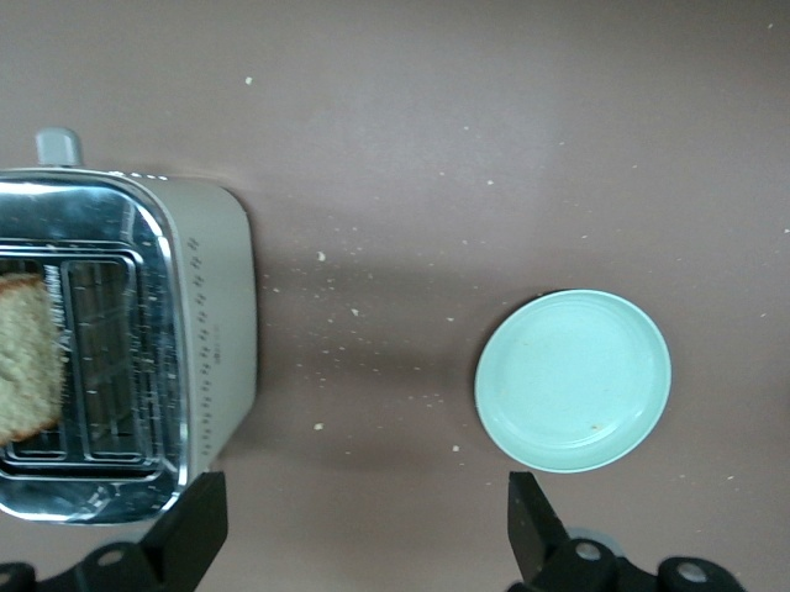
The displacement from the fingertips to the bread in the end-effector frame is 23.4 centimetres to the left, 0.5 centimetres up and 15.1 centimetres forward.
The lateral correction needed for the toaster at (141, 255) is to the left.
In the wrist view, the vertical jog that puts the tool tip in line with the toaster is 7.9 centimetres up.
Compared with the fingertips, the blue plate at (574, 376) sits off to the side by 19.6 centimetres to the right.
Ignoring sideways offset, the toaster is ahead of the fingertips along the approach axis by 14.0 centimetres.
The forward offset of the blue plate from the gripper's fingertips along the gripper's axis is 33.9 centimetres.
